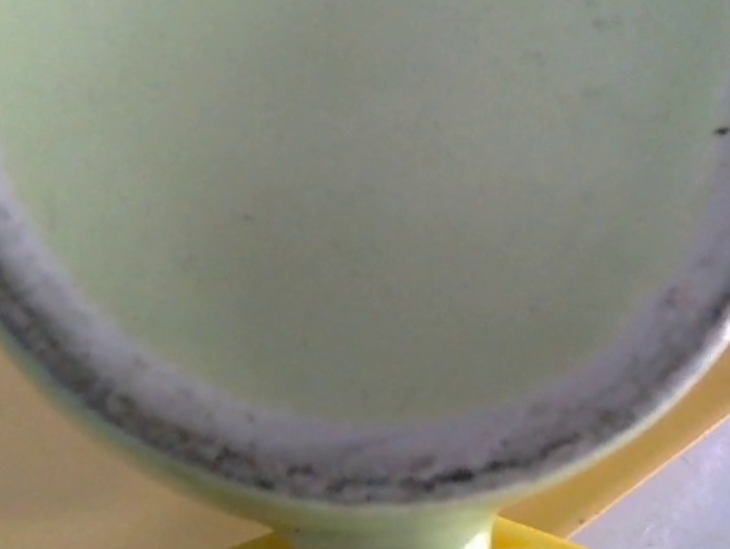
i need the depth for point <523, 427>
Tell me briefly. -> The camera is 4.3 centimetres from point <523, 427>.
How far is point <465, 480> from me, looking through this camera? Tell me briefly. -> The camera is 4.3 centimetres from point <465, 480>.
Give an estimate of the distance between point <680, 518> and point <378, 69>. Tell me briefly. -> It comes to 14.0 centimetres.
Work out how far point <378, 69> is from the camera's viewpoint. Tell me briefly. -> I'd estimate 4.8 centimetres.
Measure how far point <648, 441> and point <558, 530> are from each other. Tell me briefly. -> That's roughly 2.7 centimetres.
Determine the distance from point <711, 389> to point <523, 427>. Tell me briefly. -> Best guess: 12.3 centimetres.
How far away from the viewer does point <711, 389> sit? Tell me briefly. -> It's about 14.6 centimetres away.
